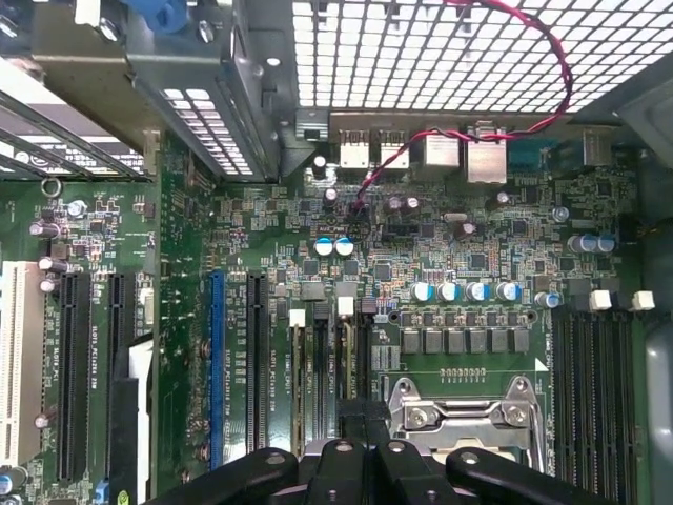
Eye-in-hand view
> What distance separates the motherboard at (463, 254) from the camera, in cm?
19.9 cm
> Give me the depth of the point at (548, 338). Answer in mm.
199 mm
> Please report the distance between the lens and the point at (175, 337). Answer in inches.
5.3 in
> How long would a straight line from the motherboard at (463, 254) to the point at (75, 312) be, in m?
0.179 m
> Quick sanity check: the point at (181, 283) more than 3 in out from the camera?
yes
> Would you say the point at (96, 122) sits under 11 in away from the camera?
yes
